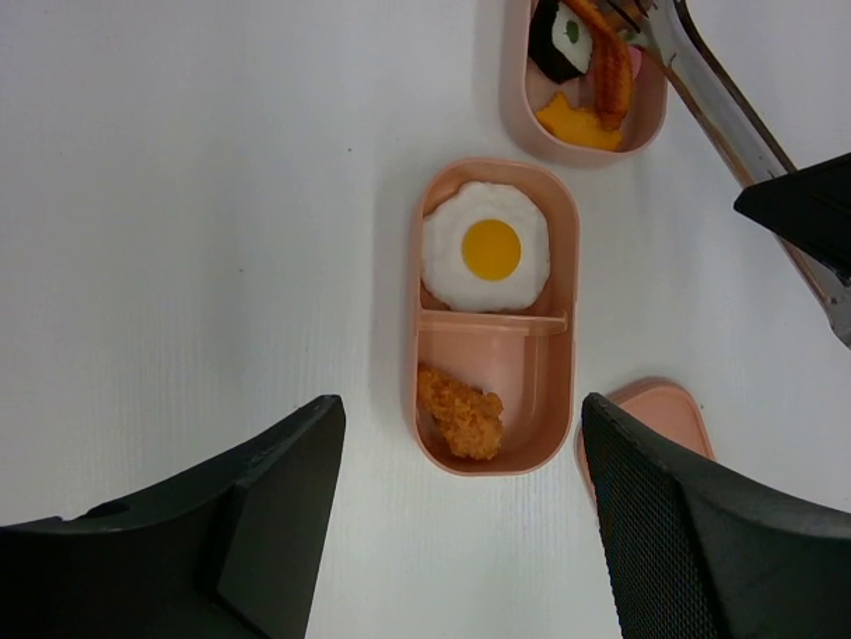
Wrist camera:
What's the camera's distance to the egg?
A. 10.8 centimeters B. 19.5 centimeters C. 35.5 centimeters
C. 35.5 centimeters
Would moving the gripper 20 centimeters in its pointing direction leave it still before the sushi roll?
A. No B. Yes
B. Yes
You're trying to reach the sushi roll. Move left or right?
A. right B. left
A. right
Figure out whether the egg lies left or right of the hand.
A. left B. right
B. right
